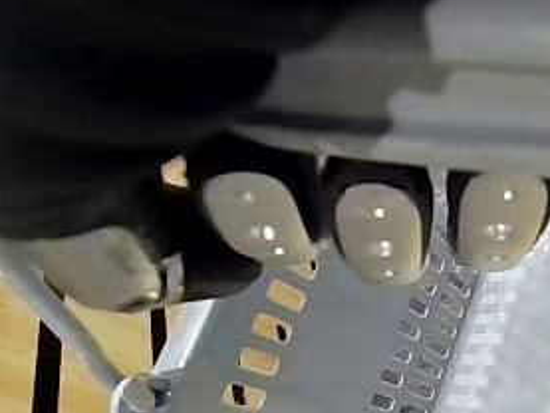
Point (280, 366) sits 24.7 centimetres from the camera.
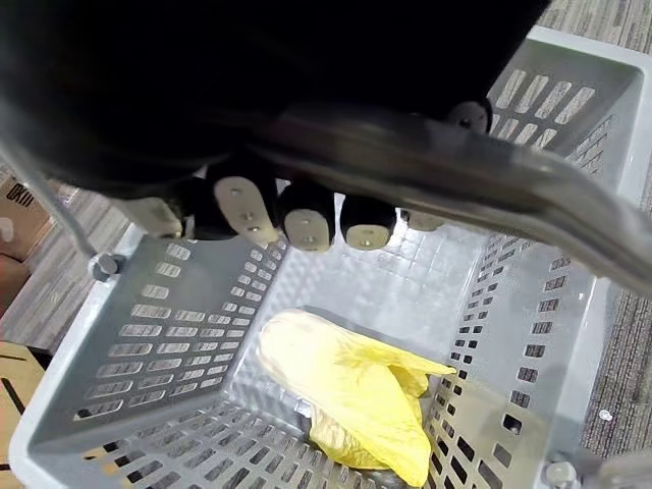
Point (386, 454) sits 26.6 centimetres from the camera.
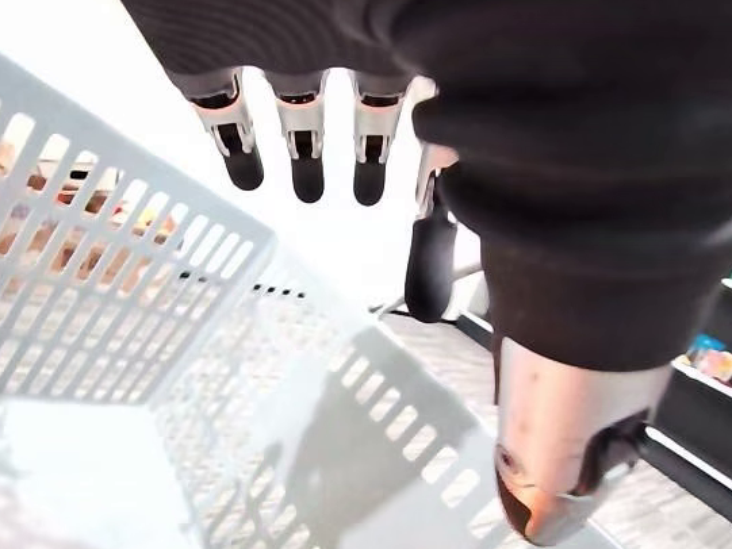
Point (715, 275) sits 6.7 centimetres from the camera.
